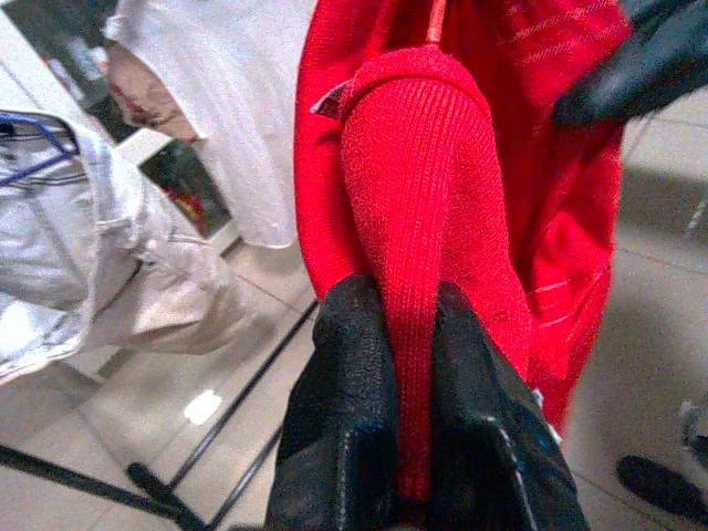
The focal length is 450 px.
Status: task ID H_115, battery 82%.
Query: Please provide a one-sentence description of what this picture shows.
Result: Black gripper fingers hold red knitted fabric above a tiled floor, with pale garments hanging to the left.
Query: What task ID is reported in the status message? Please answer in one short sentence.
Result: The reported task ID is H_115.
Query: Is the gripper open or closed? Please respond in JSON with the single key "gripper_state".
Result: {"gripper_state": "closed"}
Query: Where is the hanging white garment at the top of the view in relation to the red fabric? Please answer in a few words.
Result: Next to it, on the left
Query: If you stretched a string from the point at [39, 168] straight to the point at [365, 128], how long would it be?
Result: 48.8cm
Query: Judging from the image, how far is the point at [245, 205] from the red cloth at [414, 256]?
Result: 79.1cm
